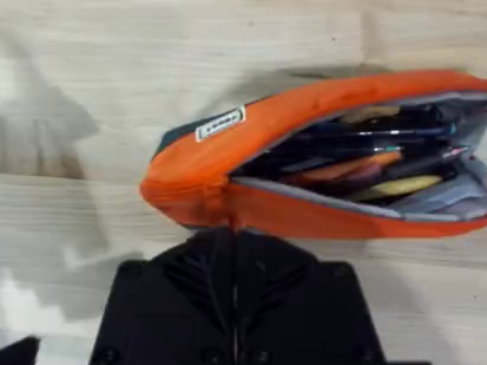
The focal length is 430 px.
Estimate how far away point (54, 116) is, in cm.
34.1
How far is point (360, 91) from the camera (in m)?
0.23
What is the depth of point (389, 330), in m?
0.35
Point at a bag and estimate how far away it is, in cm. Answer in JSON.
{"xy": [205, 184], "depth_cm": 24.1}
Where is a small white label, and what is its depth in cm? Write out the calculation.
Position in the image: (234, 117)
Edge pixels: (195, 136), (245, 111)
Size in the image = sqrt((245 - 195)^2 + (136 - 111)^2) = 56 px
Actual size: about 3.7 cm
Depth = focal length * actual size / size in the image = 430 * 3.7 / 56 = 28.4 cm
